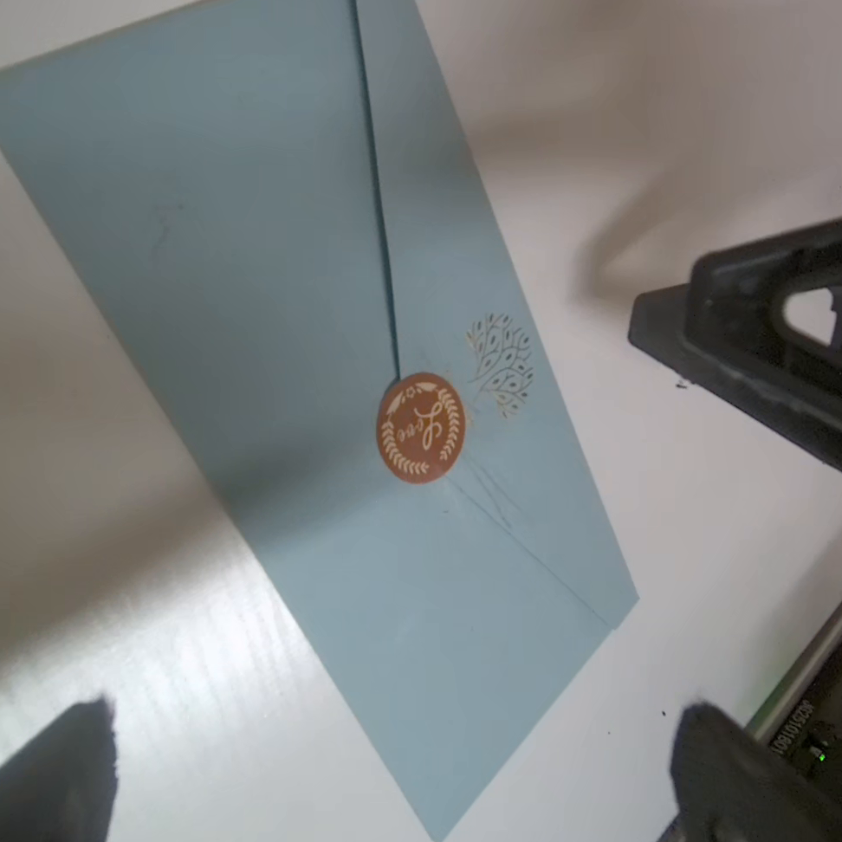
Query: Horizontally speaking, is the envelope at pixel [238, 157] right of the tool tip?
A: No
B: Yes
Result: A
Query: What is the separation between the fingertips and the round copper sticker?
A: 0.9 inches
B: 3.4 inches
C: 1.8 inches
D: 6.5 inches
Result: B
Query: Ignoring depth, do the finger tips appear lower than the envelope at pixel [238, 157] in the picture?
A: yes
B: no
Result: A
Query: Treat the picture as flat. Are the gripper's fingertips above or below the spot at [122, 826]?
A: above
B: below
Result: A
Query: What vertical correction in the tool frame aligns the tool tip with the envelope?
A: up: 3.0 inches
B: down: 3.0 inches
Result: A
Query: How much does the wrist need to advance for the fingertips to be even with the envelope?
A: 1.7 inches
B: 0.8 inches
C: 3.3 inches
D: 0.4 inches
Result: C
